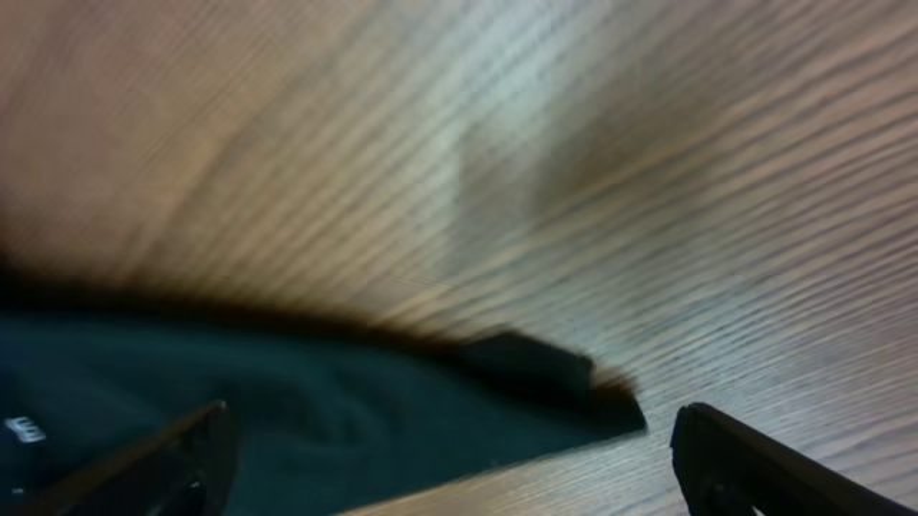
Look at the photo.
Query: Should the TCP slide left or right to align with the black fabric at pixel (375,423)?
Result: left
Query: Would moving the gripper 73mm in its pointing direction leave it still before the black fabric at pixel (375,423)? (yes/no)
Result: Yes
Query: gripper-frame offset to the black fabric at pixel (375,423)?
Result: Left 47mm, down 128mm, forward 132mm
